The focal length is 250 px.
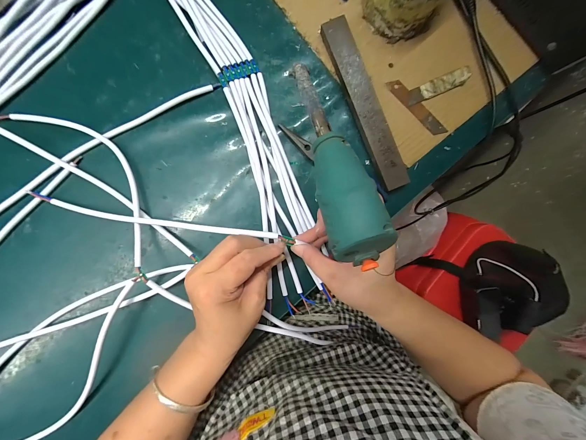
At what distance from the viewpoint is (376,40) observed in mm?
312

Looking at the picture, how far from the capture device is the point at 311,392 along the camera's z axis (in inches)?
9.22

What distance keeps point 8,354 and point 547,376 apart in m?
1.915

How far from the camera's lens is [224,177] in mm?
304

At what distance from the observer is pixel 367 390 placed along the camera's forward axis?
0.221 m

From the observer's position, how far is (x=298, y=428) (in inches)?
7.88

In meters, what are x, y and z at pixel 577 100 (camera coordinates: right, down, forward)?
(1.242, -0.523, 1.097)

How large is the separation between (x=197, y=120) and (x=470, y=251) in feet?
2.078

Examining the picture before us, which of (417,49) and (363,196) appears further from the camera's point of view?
(417,49)

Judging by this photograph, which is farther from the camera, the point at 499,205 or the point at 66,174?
the point at 499,205

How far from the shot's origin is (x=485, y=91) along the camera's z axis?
0.316 meters

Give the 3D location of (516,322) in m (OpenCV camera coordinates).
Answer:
(0.510, 0.234, 0.573)

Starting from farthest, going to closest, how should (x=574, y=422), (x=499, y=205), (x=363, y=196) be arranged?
(x=499, y=205) > (x=574, y=422) > (x=363, y=196)

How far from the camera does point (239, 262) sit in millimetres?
219

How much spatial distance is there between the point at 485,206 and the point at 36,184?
156.9 centimetres

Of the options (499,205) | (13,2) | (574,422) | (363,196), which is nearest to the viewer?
(363,196)

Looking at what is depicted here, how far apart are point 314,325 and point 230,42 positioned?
1.332 feet

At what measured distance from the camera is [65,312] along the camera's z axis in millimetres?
289

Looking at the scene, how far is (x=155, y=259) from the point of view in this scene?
0.998ft

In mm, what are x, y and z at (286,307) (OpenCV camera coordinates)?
(-8, 105, 302)

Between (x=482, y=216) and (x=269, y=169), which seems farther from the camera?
(x=482, y=216)

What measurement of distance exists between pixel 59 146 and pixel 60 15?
156 mm

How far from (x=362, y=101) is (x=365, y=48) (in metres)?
0.074
